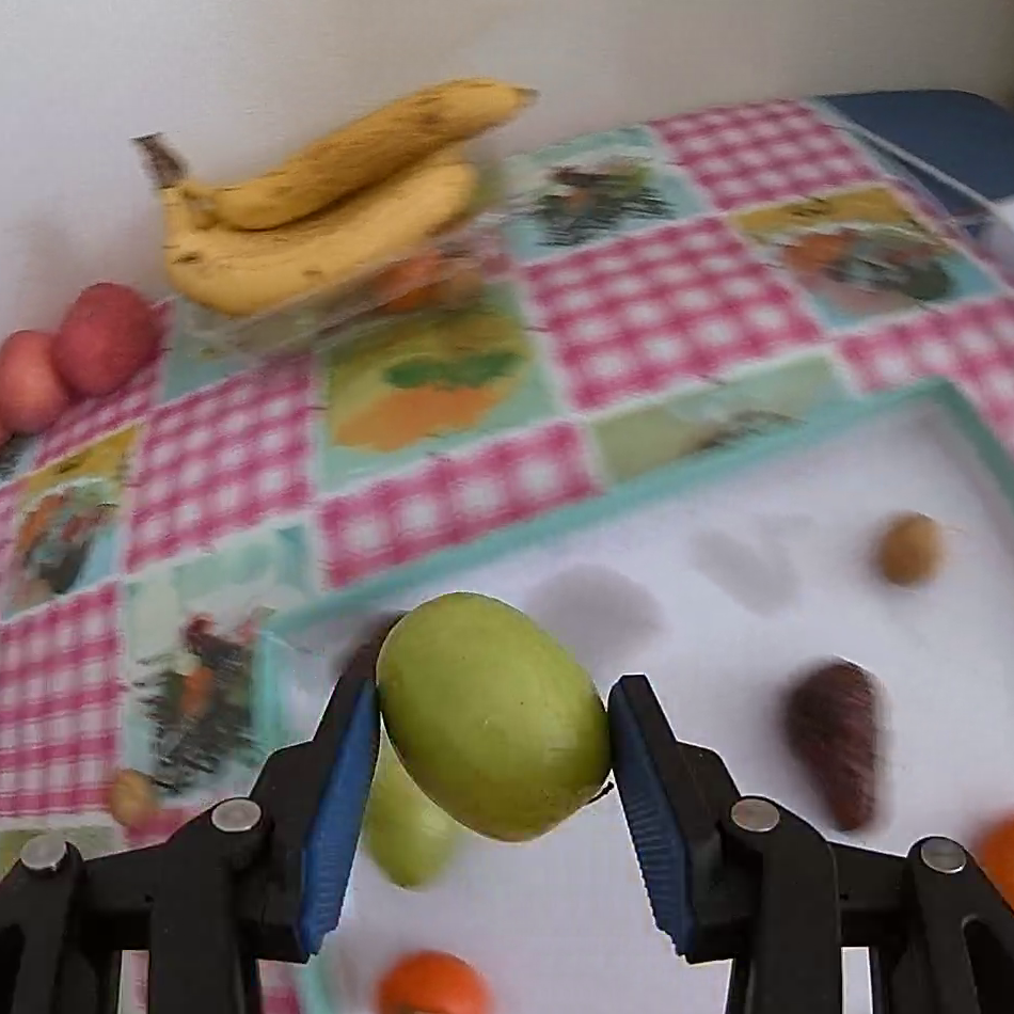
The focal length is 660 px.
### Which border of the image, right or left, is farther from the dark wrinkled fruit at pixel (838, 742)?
left

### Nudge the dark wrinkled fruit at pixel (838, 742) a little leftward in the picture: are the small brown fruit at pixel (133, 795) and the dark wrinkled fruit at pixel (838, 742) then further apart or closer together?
closer together

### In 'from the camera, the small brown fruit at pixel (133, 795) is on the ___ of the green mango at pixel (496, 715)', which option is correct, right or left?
left

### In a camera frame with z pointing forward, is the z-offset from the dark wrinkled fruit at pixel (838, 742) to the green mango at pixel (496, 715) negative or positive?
negative

